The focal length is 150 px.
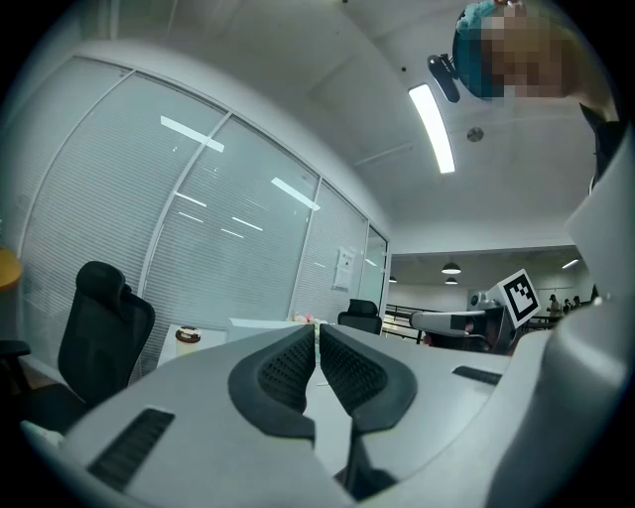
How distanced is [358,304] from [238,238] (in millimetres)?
1376

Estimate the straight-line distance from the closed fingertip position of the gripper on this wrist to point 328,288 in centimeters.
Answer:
165.3

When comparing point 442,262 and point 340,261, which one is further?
point 442,262

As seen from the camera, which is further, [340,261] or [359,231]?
[359,231]

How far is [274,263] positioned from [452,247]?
10.405 ft

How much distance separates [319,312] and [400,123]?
9.810 ft

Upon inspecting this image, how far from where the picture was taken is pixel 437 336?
0.17 m

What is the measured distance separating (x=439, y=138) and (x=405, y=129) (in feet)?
3.09

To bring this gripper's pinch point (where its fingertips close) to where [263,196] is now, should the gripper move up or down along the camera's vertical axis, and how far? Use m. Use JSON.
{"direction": "up", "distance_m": 0.531}

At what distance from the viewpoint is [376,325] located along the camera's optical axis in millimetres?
1559

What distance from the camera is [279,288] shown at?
4.227ft

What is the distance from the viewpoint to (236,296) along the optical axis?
1.03 meters

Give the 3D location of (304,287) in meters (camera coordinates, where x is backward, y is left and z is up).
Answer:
(-1.470, 0.130, -0.347)

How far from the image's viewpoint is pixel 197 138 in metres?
0.80

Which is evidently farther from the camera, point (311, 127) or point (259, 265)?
point (311, 127)

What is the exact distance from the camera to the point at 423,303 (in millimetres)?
5149

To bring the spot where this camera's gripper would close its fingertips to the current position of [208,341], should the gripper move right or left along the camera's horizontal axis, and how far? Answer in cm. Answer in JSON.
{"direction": "left", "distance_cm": 64.4}

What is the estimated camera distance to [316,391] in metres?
0.53

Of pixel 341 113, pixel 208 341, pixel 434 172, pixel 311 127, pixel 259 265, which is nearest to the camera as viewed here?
pixel 208 341

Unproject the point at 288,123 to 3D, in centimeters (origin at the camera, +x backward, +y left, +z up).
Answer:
(-138.6, 32.8, 146.7)

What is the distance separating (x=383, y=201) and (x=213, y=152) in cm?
310.6

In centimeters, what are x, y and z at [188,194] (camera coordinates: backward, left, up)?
(-80.5, 88.0, 39.3)

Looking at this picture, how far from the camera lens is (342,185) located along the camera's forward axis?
2.01 metres

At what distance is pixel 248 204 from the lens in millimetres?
1120

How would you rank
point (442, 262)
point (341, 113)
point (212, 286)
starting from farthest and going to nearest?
point (442, 262), point (341, 113), point (212, 286)

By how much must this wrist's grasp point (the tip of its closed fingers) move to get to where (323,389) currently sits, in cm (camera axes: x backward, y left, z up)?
(-43.7, -2.3, -57.4)

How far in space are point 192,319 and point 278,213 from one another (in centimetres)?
107.5
